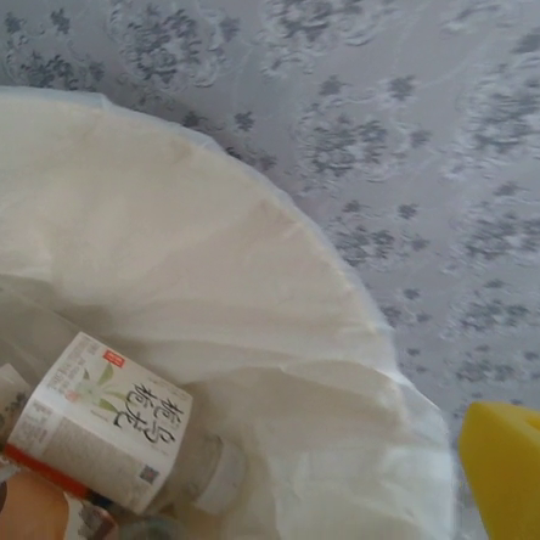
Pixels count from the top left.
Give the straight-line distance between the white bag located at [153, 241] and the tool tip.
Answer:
16.3 centimeters
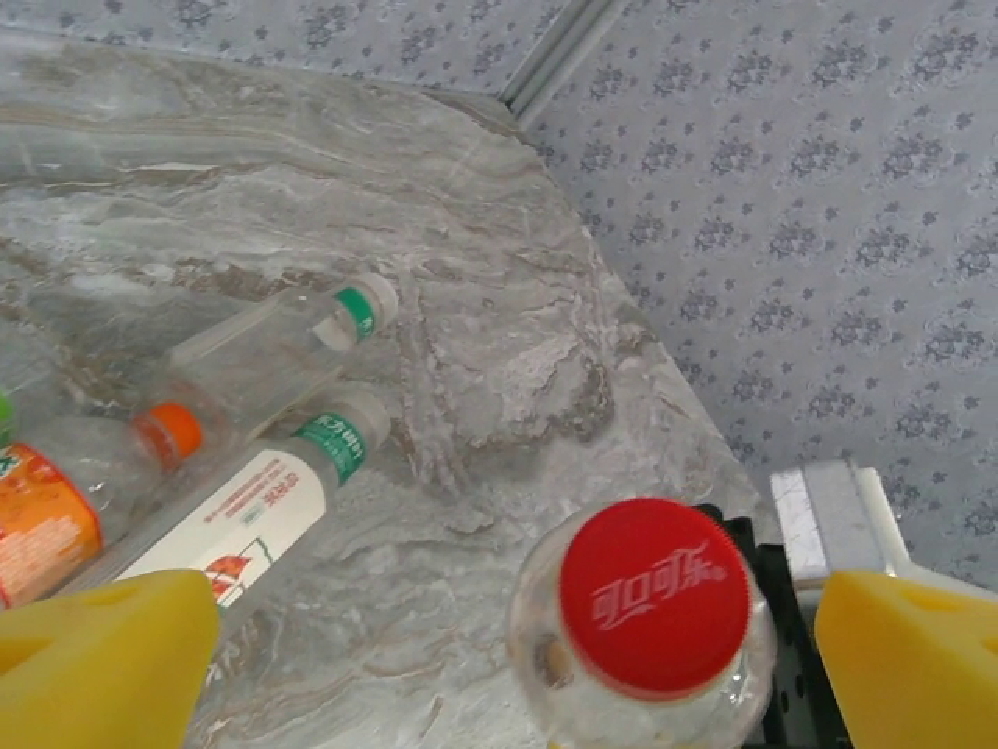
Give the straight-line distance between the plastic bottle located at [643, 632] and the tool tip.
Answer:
2.0 centimeters
